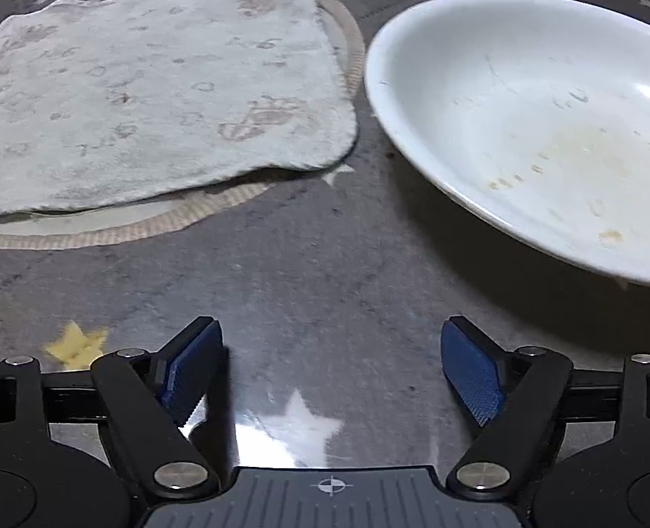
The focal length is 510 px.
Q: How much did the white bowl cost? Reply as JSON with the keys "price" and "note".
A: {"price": null, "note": "The photo doesn't show what the bowl cost, so I can't tell."}
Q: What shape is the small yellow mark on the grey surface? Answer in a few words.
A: A star
Q: Tell me if the pale printed towel at (128, 104) is beyond 20 cm from the camera. Yes or no?
A: yes
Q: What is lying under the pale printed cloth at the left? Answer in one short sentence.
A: A beige-edged piece with a rounded rim is under the pale printed cloth.
